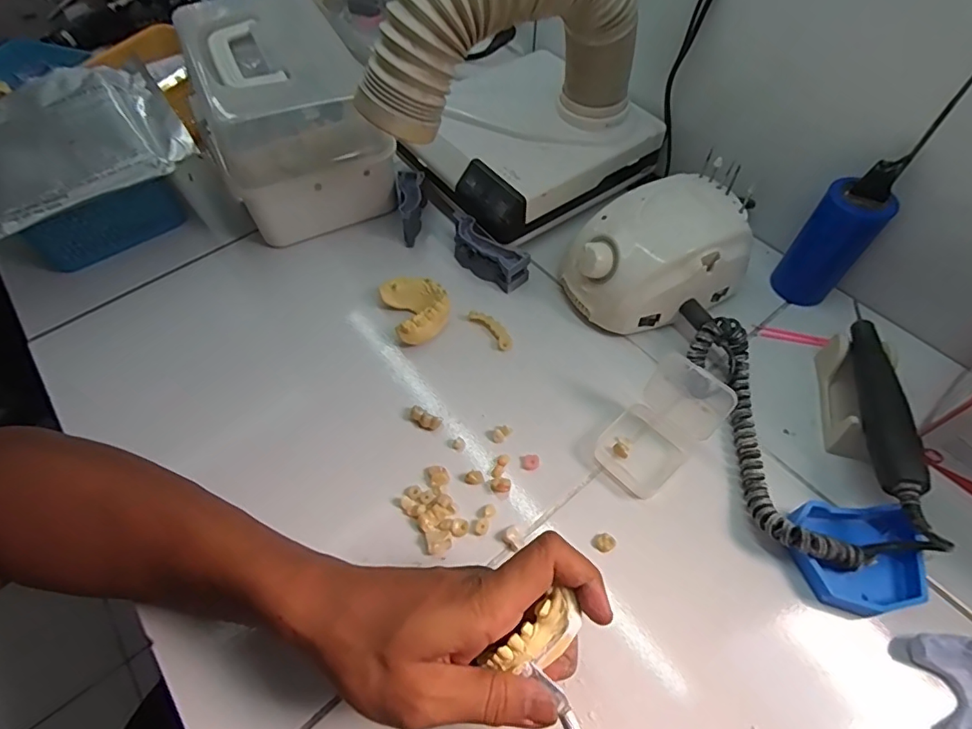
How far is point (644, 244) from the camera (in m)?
0.401
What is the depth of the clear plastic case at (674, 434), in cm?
39.0
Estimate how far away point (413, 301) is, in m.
0.434
